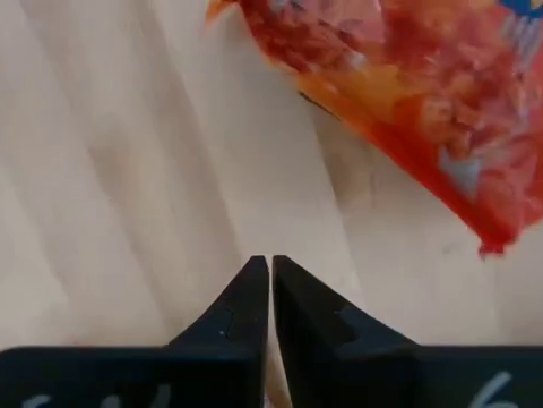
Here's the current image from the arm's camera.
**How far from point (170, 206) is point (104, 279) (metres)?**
About 0.054 m.

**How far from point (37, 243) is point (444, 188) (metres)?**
About 0.174 m.

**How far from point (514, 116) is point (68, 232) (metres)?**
About 0.173 m.

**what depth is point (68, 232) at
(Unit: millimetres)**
About 163 mm.

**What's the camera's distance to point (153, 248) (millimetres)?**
About 160 mm.

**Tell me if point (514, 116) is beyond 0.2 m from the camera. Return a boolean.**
False

